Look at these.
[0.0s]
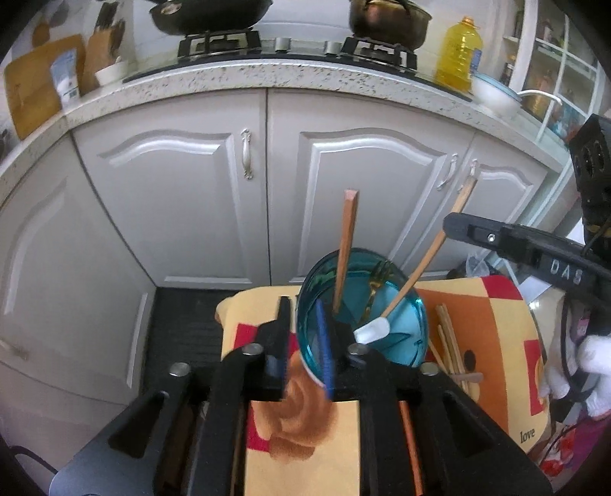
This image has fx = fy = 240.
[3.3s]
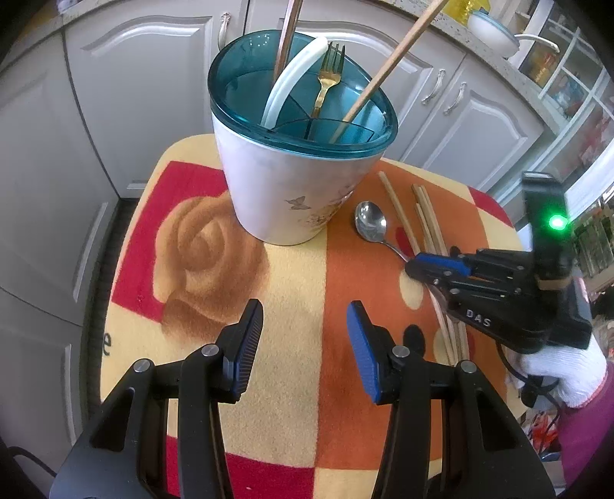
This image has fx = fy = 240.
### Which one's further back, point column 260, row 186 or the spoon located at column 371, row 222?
the spoon located at column 371, row 222

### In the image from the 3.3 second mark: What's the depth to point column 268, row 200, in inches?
roughly 5.5 inches

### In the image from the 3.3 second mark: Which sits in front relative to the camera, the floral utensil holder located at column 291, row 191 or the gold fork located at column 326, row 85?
the floral utensil holder

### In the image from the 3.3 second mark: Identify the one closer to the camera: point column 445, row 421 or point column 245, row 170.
point column 445, row 421

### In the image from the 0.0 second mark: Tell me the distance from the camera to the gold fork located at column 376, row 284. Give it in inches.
roughly 8.5 inches

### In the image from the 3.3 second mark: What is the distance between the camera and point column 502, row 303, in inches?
roughly 4.3 inches

